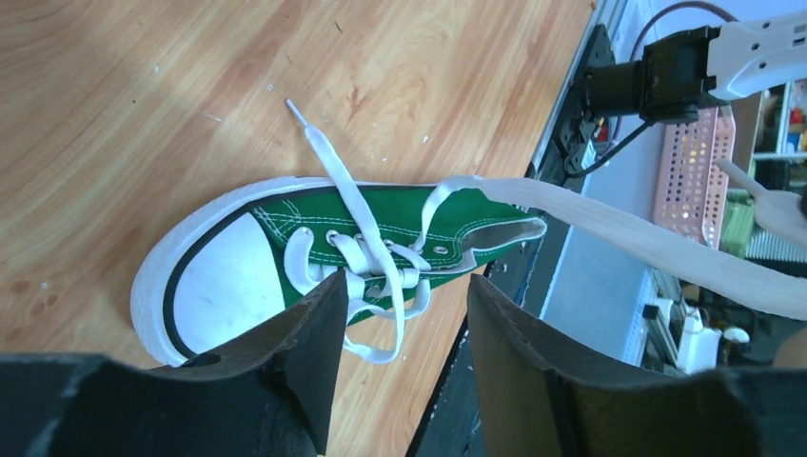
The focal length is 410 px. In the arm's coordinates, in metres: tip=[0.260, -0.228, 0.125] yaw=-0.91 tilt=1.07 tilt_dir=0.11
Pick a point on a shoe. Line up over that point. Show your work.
Shoe: at (289, 228)
Spot straight below the gripper: (306, 262)
Error right in the picture ≈ -0.004 m
Error up in the picture ≈ 0.016 m
Picture right, in the arm's axes = (cos(yaw), sin(yaw)) = (cos(-0.91), sin(-0.91)) = (0.614, -0.790)
Picture up, in the arm's axes = (-sin(yaw), cos(yaw)) = (0.790, 0.614)
Move = error right · picture right + error up · picture up = -0.004 · (0.614, -0.790) + 0.016 · (0.790, 0.614) = (0.010, 0.013) m
Target = tip + move = (0.260, -0.228) + (0.010, 0.013) = (0.270, -0.215) m
Distance to move = √(0.010² + 0.013²) = 0.016 m
Already lined up (within 0.02 m)? 0.016 < 0.02, so yes
